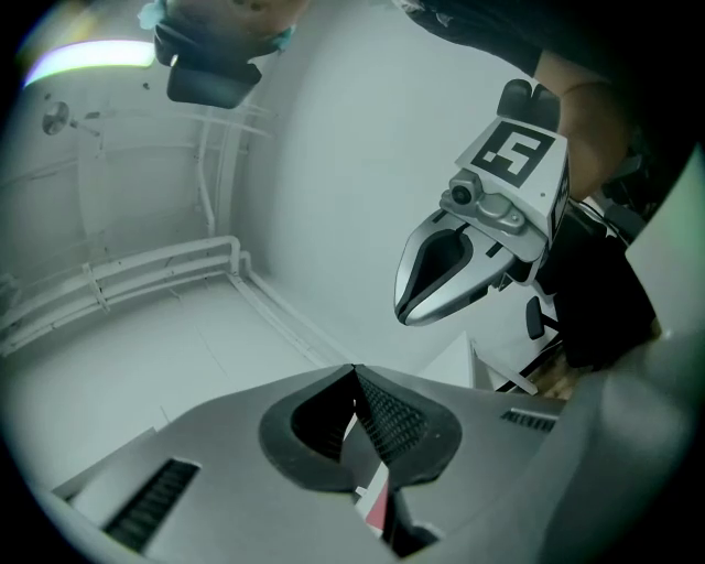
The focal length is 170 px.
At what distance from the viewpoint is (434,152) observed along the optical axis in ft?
2.554

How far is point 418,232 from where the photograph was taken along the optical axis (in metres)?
0.165

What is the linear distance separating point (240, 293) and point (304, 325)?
27.09 inches

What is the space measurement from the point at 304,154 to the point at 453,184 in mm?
1544

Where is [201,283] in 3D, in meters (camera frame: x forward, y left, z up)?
(1.266, 1.418, 0.010)

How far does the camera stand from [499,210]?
99 mm

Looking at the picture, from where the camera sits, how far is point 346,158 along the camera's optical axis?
1.039 m

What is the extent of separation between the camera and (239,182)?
64.99 inches

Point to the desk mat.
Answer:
(373, 501)

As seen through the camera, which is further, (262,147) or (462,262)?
(262,147)

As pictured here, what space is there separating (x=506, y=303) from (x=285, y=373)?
57.42 inches

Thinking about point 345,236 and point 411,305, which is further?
point 345,236

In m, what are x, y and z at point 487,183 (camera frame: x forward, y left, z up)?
(0.100, -0.109, 0.081)

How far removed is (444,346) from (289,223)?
1601 millimetres

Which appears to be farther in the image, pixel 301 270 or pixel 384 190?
pixel 301 270

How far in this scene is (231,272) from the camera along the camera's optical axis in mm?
1490

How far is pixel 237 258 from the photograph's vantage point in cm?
146.2

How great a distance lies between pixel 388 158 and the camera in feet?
3.011
